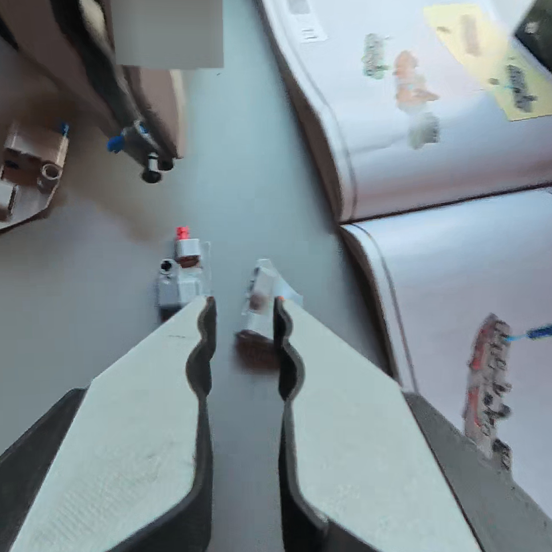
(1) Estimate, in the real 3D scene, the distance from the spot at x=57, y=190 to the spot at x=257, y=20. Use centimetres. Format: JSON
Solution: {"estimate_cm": 14.1}
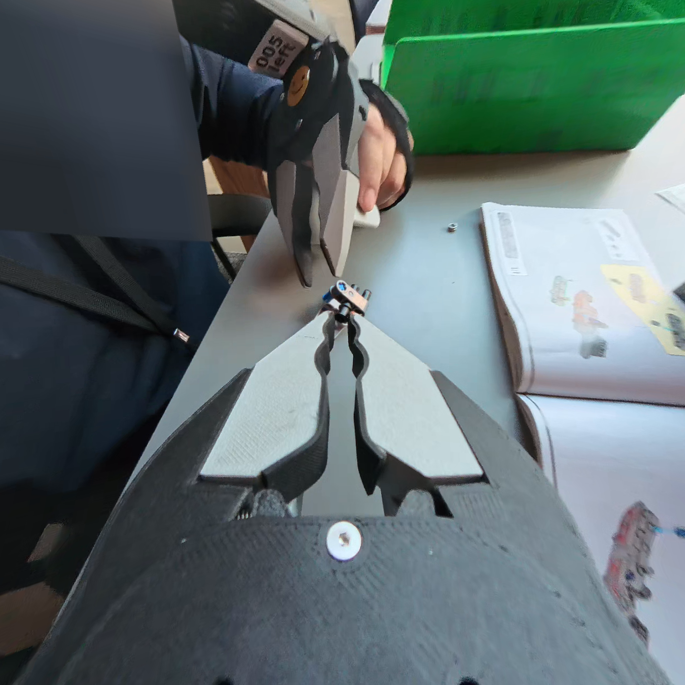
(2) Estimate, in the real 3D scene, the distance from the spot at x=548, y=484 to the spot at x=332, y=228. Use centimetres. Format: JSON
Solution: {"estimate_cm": 16.9}
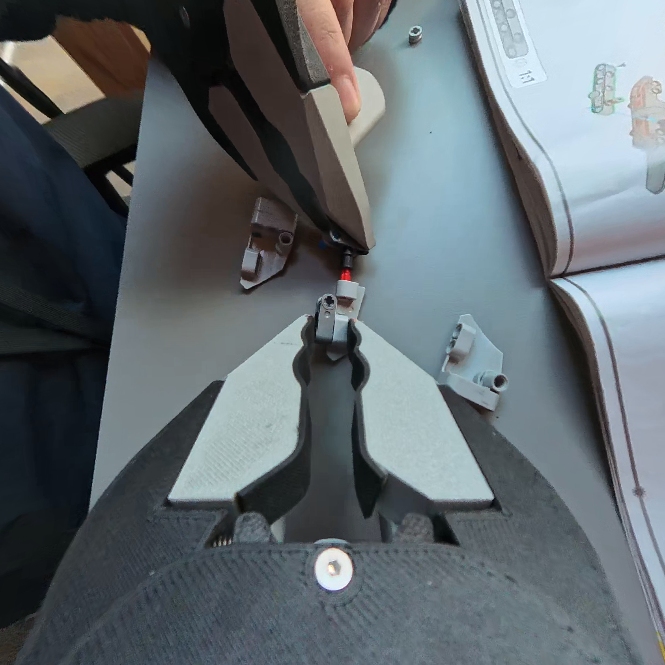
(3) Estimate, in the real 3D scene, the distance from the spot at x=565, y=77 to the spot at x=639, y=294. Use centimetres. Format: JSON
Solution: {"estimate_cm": 11.7}
